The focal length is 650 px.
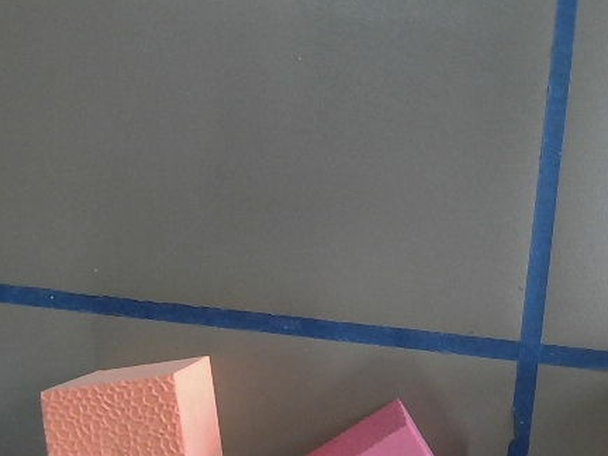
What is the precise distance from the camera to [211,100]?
34.1 centimetres

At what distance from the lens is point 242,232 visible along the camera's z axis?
0.34 meters

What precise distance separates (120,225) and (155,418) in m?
0.11

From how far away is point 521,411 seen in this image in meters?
0.32

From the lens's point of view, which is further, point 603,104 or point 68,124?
point 68,124

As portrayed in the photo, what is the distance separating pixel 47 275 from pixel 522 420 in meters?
0.25

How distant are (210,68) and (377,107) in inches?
3.49

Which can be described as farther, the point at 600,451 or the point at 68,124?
the point at 68,124

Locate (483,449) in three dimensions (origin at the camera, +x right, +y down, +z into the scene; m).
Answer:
(0.089, 0.110, 0.317)

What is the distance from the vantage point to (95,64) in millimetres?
347

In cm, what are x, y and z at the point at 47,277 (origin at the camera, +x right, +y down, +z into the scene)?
(-13.4, 2.6, 34.2)

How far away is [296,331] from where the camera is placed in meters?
0.33

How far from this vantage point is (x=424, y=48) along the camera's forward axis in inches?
13.10

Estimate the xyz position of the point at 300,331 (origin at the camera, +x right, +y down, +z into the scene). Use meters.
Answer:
(-0.002, 0.053, 0.328)

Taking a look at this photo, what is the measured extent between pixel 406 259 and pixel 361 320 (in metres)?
0.04

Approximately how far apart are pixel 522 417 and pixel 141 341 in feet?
0.65

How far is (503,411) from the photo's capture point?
31.8cm

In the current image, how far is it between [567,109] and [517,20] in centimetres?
5.1

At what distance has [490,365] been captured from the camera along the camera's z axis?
1.049 feet

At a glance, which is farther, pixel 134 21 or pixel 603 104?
pixel 134 21

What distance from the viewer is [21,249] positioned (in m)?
0.34
